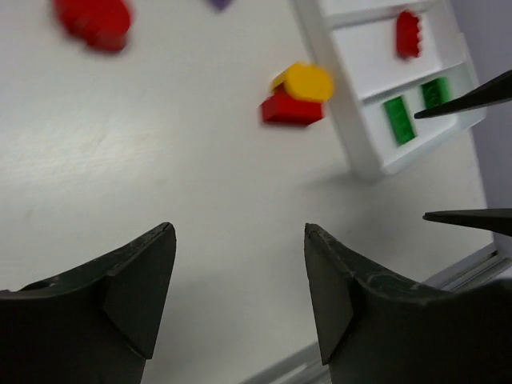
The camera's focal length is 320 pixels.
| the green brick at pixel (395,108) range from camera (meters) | 0.435 |
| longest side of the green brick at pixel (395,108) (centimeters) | 6.3 |
